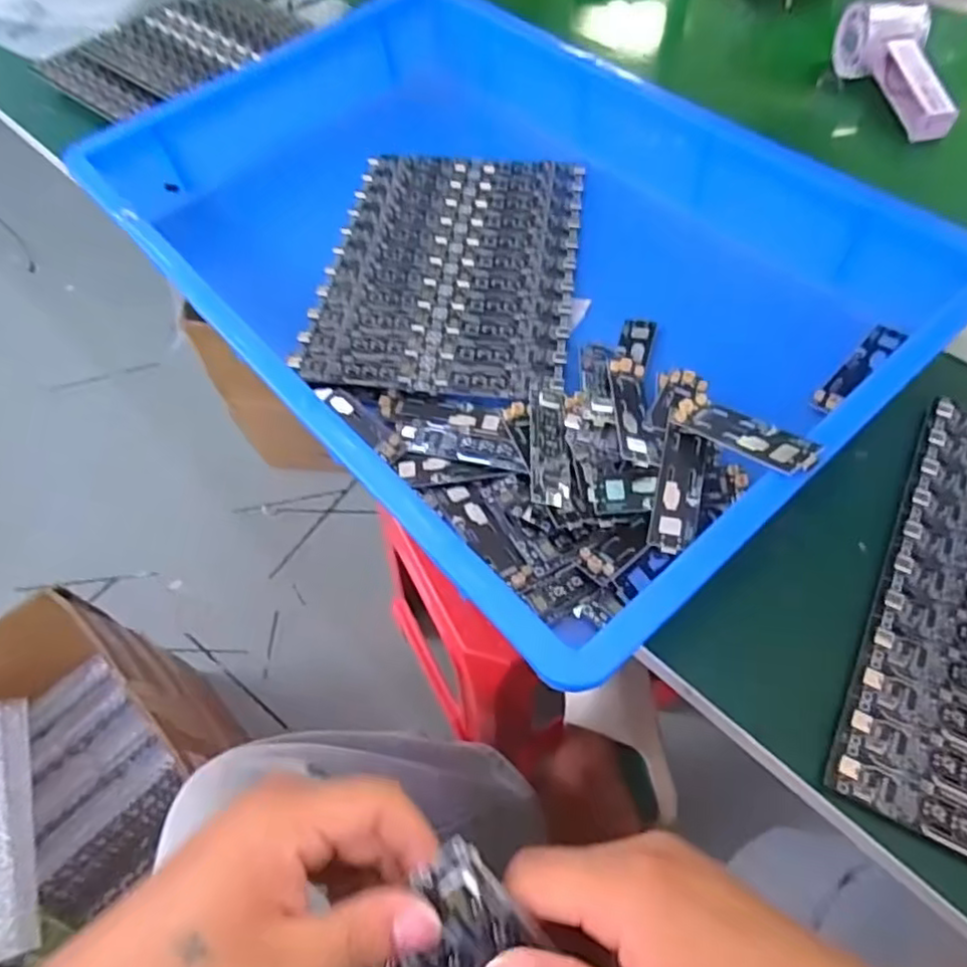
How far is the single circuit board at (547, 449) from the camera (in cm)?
39.4
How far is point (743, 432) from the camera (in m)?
0.35
